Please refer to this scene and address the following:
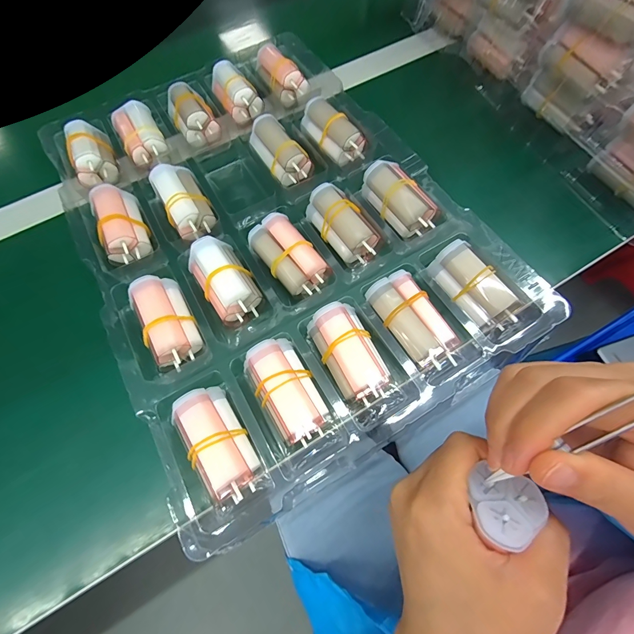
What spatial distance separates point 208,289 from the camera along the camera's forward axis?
0.772 ft

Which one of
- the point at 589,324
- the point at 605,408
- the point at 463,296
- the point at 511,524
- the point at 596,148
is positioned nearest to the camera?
the point at 605,408

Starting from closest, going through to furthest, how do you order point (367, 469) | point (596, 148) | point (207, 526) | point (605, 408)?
point (605, 408)
point (207, 526)
point (596, 148)
point (367, 469)

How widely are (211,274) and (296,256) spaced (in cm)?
6.2

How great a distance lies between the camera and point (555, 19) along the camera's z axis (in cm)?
26.4

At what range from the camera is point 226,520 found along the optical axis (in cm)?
19.7

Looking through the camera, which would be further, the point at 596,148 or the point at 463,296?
the point at 596,148

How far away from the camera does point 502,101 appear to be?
326 millimetres

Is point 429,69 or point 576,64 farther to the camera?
point 429,69

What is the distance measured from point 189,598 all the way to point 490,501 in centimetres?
77.5

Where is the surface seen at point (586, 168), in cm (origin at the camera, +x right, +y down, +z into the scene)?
(24.5, -13.4, 28.9)

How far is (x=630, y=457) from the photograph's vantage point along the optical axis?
134mm

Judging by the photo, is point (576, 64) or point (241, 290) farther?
point (576, 64)

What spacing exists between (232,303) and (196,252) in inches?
2.02

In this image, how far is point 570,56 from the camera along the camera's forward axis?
263 mm

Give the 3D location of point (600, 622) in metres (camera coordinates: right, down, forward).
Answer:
(0.144, 0.155, 0.161)

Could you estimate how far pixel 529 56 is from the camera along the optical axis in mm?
301

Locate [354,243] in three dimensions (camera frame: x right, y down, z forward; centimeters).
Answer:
(2.9, -5.6, 24.1)

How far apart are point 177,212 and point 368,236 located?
0.152 meters

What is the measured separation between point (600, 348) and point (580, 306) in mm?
643

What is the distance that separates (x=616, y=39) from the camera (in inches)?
9.59

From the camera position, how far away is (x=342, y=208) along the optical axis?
0.248 m

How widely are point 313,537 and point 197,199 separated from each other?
0.339 metres
